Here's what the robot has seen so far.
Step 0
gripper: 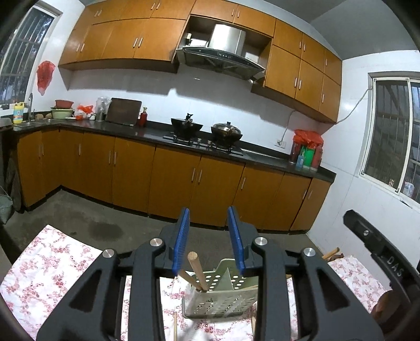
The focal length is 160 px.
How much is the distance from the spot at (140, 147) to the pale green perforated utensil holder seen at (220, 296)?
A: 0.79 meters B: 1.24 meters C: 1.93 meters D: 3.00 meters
B: 1.24 meters
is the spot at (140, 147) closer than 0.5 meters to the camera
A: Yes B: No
B: No
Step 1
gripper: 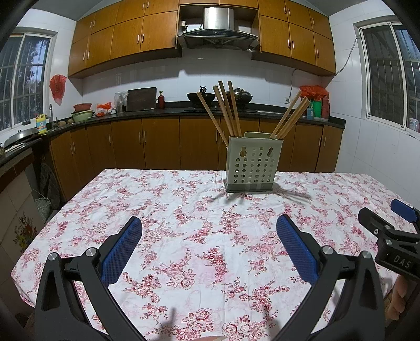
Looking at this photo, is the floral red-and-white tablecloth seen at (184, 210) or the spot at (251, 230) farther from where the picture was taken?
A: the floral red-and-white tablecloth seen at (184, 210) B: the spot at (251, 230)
A: the floral red-and-white tablecloth seen at (184, 210)
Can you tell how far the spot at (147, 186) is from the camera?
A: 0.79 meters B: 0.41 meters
B: 0.41 meters
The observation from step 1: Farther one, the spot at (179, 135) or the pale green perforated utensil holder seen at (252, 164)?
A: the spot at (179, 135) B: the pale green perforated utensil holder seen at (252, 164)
A: the spot at (179, 135)
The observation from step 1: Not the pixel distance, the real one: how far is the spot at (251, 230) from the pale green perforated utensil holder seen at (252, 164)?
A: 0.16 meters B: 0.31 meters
A: 0.16 meters
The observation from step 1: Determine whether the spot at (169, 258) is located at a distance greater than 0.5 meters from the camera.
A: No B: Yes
A: No
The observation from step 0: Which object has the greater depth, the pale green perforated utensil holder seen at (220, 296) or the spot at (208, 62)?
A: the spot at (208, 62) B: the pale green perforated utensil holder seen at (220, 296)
A: the spot at (208, 62)
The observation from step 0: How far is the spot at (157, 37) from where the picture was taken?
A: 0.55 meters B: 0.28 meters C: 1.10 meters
C: 1.10 meters
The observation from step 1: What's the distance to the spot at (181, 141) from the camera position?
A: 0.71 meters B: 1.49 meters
B: 1.49 meters
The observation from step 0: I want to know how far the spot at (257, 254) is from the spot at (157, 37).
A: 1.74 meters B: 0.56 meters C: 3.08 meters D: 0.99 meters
A: 1.74 meters
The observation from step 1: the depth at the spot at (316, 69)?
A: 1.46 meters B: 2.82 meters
A: 1.46 meters
